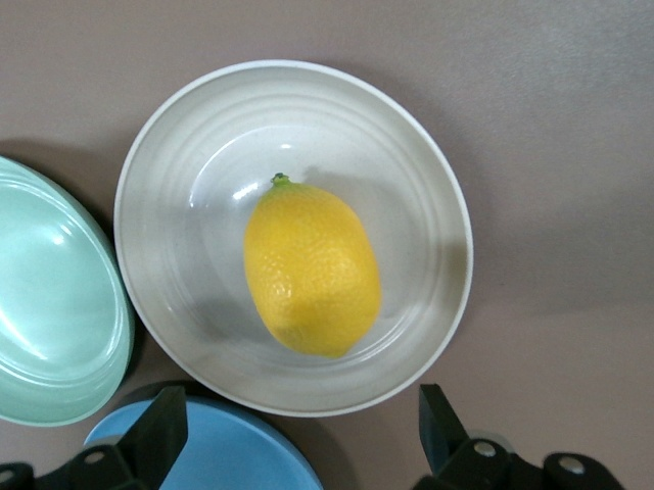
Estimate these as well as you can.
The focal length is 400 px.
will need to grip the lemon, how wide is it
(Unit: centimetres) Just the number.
7.0

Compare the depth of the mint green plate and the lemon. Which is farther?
mint green plate

